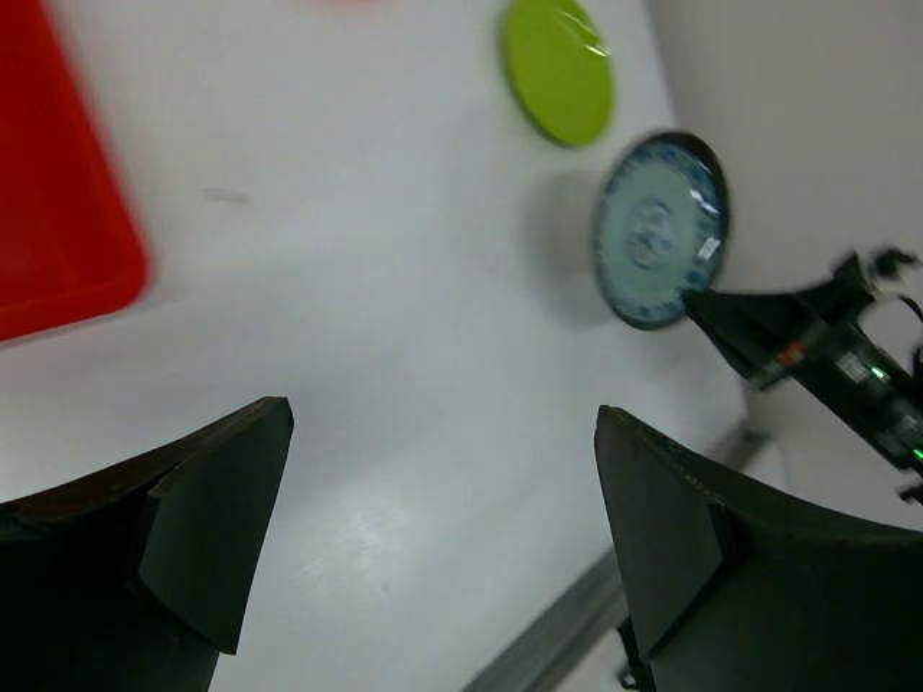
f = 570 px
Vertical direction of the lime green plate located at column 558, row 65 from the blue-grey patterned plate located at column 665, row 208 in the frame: up
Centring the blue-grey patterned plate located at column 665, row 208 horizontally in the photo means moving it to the left.
